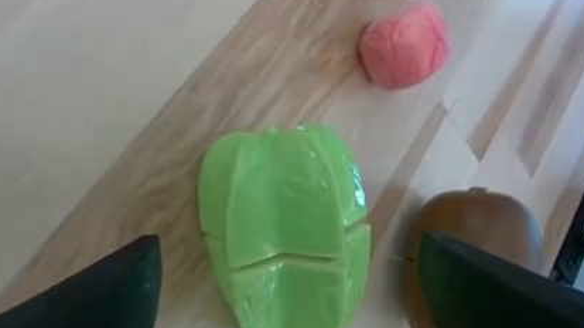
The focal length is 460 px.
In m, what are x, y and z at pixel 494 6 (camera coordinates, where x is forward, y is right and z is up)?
(0.237, 0.098, 0.077)

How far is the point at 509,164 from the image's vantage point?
0.251m

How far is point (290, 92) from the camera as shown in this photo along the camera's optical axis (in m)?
0.162

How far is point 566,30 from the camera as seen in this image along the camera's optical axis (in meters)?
0.283

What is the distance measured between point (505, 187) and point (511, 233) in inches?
3.07

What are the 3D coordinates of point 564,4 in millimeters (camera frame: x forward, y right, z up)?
(281, 156, 91)

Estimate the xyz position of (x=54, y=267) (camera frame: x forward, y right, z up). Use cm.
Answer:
(11.5, -6.3, -2.8)

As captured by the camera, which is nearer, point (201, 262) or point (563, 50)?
point (201, 262)

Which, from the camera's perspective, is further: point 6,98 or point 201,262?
point 201,262

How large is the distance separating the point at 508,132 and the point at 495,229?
0.092m

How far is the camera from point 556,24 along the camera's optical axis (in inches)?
10.86

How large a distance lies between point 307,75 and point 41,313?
0.124 m

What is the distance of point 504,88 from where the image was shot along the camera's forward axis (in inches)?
9.63

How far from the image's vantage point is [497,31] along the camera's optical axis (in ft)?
0.785

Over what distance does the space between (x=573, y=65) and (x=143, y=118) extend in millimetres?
267

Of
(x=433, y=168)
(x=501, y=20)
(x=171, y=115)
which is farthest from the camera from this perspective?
(x=501, y=20)

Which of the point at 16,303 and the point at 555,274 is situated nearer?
the point at 16,303

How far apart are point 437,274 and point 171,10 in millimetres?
102

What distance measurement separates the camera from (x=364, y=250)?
139 millimetres

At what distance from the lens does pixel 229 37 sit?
0.146 meters

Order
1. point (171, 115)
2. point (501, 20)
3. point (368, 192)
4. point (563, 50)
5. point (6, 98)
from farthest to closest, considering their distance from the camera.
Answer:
point (563, 50), point (501, 20), point (368, 192), point (171, 115), point (6, 98)

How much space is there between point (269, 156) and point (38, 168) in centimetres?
6.0

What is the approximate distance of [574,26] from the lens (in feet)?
0.947
